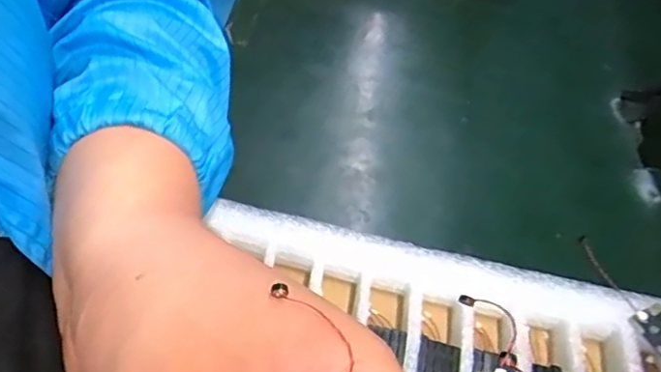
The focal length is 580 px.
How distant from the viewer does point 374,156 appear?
46.3 cm

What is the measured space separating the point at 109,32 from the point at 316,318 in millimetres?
165

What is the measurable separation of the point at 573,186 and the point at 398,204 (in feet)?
0.434

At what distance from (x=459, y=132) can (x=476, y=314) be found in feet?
0.672

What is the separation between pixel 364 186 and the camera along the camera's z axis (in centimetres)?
44.9

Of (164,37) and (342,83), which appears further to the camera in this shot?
(342,83)

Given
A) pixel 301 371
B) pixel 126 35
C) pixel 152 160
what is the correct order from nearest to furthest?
1. pixel 301 371
2. pixel 152 160
3. pixel 126 35

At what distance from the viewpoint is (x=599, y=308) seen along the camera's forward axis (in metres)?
0.308

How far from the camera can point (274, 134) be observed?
0.476 m

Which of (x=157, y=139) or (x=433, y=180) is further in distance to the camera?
(x=433, y=180)

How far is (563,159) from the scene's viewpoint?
0.477 metres

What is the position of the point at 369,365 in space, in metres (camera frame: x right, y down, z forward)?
(0.010, 0.047, 0.159)

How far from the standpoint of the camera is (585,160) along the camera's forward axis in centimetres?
47.5

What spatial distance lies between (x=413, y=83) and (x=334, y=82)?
68mm

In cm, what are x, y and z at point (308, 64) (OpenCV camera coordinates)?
(-2.0, -10.7, 50.8)

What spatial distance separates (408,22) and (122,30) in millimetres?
369

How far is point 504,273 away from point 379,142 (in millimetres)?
181

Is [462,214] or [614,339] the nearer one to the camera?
[614,339]

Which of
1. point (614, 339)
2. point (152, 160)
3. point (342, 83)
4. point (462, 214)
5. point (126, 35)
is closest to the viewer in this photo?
point (152, 160)

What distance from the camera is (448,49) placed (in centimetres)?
54.4

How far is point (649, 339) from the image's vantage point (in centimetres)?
30.2

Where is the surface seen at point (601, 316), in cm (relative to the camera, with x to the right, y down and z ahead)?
(13.0, 6.2, 30.7)

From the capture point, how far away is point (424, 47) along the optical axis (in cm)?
53.7
